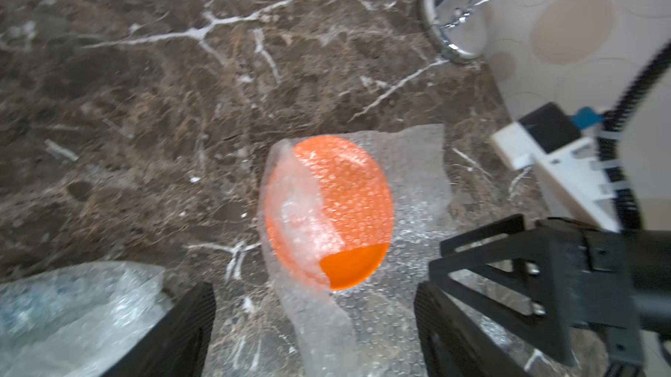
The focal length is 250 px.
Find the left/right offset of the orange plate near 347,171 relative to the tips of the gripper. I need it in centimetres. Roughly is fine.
Looks like 4 cm to the right.
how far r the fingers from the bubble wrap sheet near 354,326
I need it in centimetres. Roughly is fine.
21 cm.
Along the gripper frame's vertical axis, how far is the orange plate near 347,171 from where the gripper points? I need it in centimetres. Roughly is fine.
In the tool frame, the vertical correction needed to align with the orange plate near 347,171 is 6 cm down.
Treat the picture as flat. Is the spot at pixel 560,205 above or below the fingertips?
In the picture, the spot at pixel 560,205 is above the fingertips.
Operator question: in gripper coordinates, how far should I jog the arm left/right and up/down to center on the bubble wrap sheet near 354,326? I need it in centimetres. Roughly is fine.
The gripper should go 4 cm to the right and 18 cm down.
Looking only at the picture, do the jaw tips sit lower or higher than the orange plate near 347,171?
The jaw tips are lower in the picture.
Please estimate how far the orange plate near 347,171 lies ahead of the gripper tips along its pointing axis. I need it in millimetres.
188 mm in the pointing direction.
